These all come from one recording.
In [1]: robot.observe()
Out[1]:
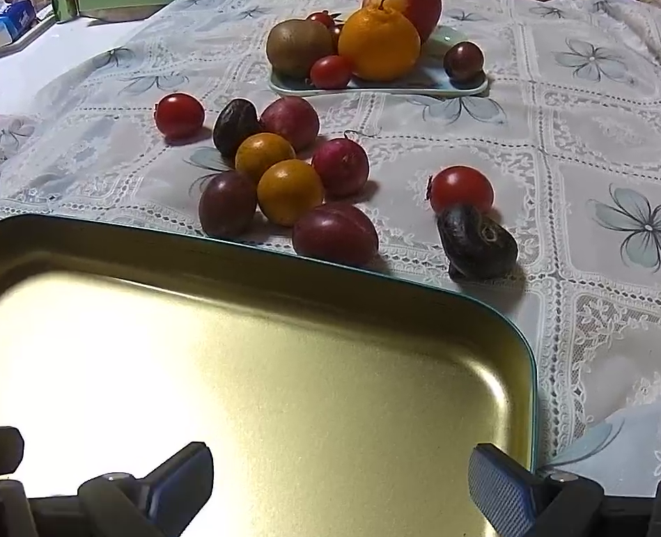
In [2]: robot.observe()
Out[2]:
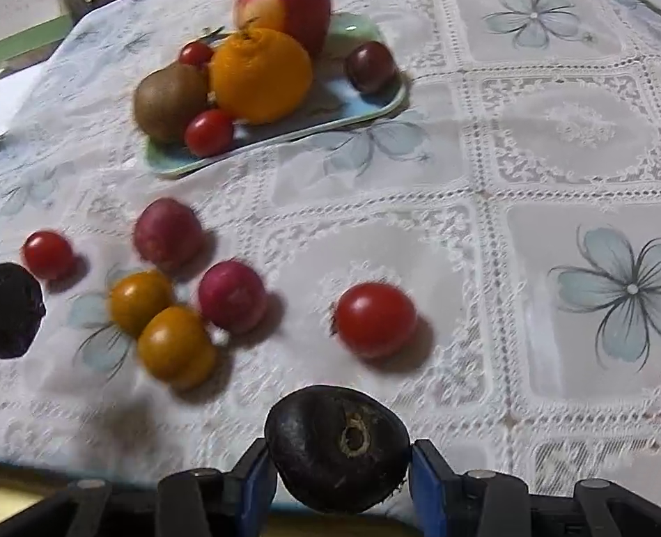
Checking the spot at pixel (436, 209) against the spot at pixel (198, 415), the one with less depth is the spot at pixel (198, 415).
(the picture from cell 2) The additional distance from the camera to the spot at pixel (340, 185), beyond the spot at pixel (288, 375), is 6.7 cm.
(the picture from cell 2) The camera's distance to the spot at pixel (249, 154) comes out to 33.8 cm.
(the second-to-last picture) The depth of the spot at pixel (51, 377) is 23.5 cm.
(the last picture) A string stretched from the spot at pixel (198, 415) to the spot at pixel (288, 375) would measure 4.9 cm.
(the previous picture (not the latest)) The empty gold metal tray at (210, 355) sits 24.5 cm from the camera.
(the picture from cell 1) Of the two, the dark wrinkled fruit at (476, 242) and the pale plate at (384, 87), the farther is the pale plate.
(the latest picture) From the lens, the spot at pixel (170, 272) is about 29.9 cm away.
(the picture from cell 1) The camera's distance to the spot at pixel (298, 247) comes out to 27.1 cm.
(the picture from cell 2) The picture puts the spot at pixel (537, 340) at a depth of 21.9 cm.
